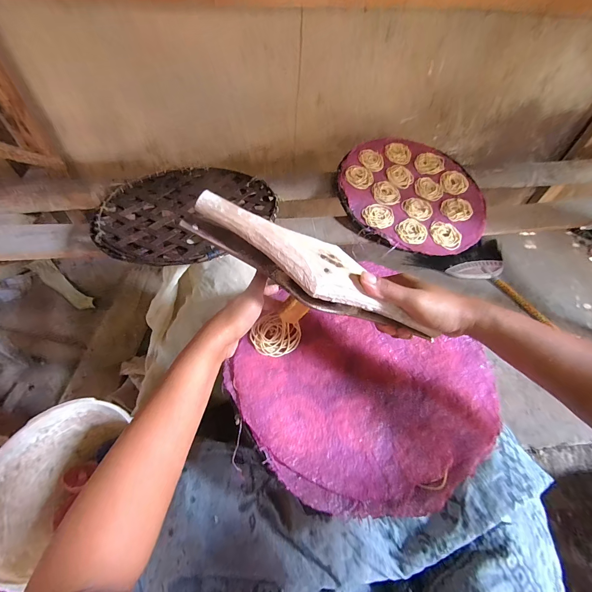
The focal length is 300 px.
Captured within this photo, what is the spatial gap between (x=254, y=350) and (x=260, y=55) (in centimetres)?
77.1

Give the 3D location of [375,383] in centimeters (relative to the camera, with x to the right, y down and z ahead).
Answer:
(10.8, 11.9, 40.2)

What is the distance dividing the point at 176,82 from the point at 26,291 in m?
0.830

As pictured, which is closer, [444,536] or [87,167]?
[444,536]

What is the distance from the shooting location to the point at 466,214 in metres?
0.688

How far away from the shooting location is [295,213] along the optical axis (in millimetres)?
1106

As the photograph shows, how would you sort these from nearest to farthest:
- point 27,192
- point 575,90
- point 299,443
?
point 299,443 → point 27,192 → point 575,90

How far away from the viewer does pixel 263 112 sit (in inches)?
34.25

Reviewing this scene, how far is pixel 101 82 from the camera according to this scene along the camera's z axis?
2.522 feet

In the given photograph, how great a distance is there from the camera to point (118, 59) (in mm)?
737

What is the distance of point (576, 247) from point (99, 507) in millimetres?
1648

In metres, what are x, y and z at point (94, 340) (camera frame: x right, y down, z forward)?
(-0.560, 0.125, 0.823)

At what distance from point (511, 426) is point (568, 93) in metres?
0.975

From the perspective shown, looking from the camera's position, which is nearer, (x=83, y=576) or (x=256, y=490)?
(x=83, y=576)

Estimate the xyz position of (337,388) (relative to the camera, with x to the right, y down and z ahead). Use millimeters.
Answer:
(56, 124, 395)

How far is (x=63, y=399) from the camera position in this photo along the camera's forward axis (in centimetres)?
72.1

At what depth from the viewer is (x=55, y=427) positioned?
1.698 ft

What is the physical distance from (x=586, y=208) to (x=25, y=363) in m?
1.585

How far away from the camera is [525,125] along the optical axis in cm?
95.0

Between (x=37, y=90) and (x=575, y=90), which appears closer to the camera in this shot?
(x=37, y=90)

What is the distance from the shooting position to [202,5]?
26.37 inches

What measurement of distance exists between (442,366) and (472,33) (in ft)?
2.831

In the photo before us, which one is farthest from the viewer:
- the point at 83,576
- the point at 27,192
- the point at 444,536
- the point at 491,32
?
the point at 491,32
